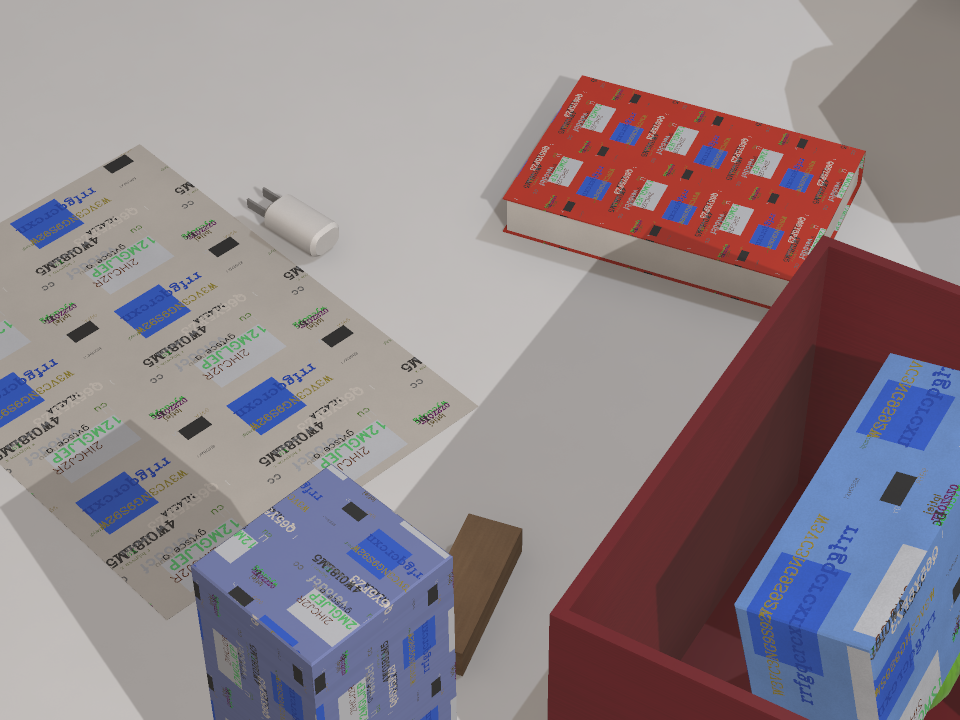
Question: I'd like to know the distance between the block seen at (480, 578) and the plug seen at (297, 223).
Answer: 0.28 meters.

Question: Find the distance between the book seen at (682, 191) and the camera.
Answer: 1.35 meters.

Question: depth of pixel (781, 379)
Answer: 1.12 meters.

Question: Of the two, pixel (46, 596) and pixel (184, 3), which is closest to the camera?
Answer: Pixel (46, 596).

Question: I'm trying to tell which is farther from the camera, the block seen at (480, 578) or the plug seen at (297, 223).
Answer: The plug.

